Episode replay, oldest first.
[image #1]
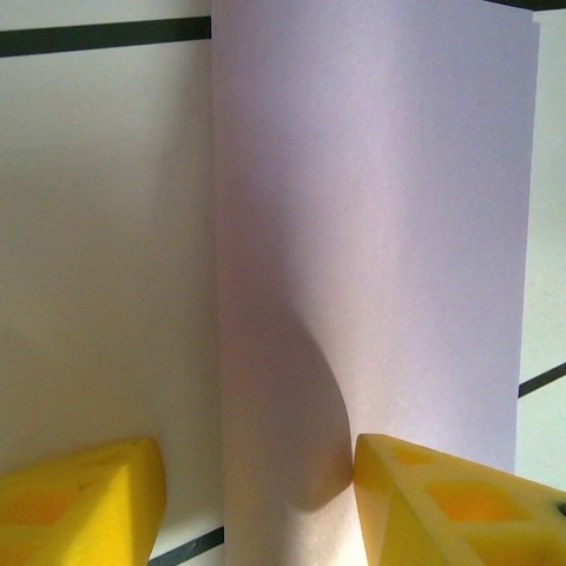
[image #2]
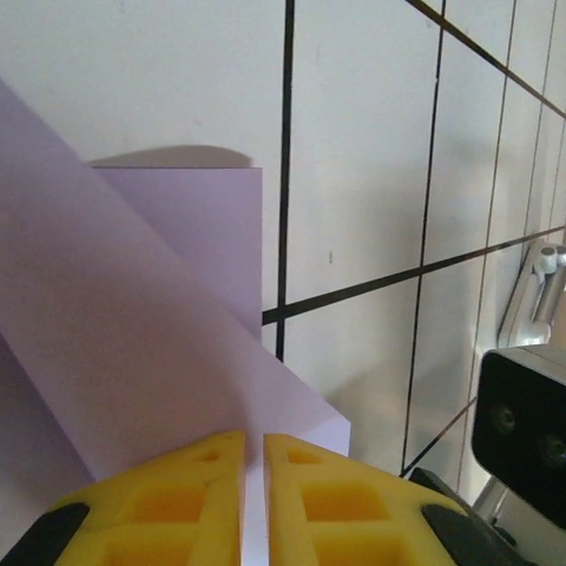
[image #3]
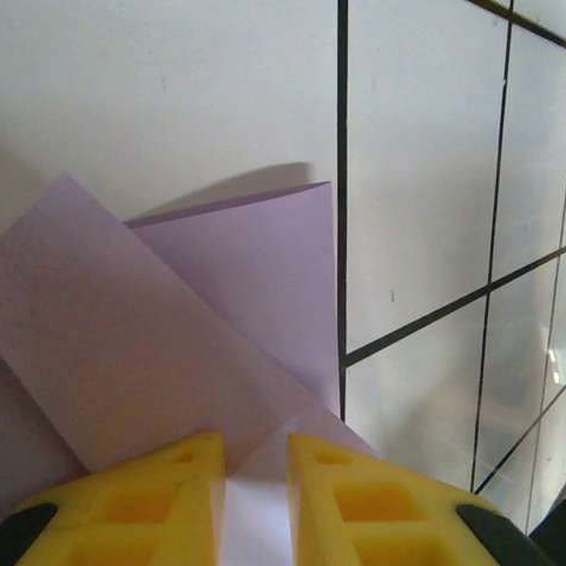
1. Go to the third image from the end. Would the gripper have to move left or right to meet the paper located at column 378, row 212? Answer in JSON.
{"estimate": "right"}
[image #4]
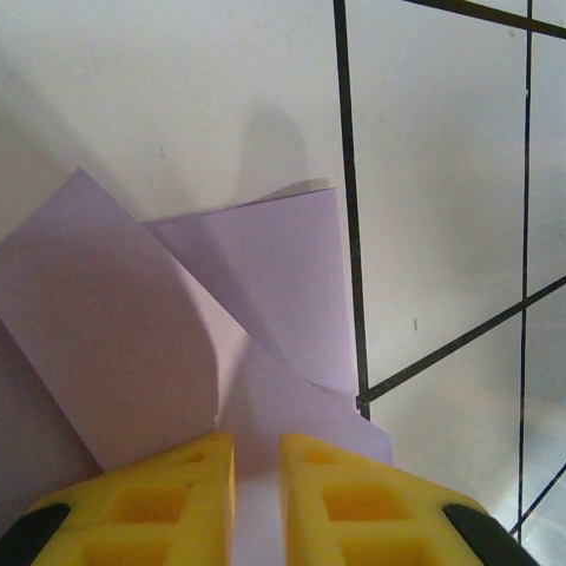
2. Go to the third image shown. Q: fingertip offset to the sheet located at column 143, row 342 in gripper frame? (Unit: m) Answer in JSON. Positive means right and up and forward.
{"right_m": -0.019, "up_m": 0.028, "forward_m": -0.002}
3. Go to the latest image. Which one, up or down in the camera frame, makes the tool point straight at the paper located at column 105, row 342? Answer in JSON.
{"estimate": "up"}
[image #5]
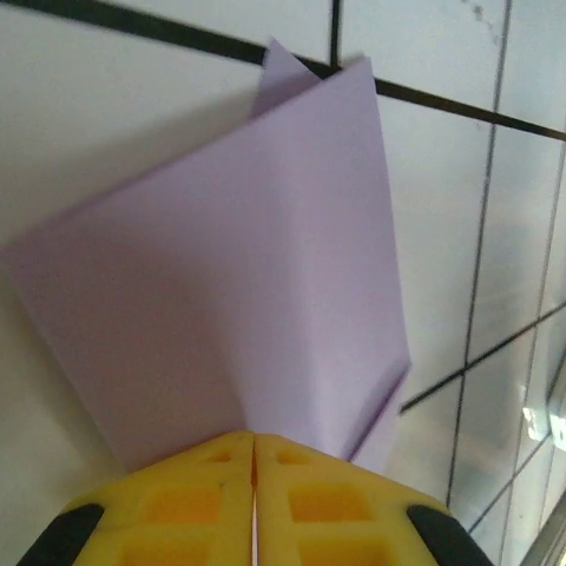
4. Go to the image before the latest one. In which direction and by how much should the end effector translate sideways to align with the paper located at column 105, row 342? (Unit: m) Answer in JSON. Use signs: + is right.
{"right_m": -0.024}
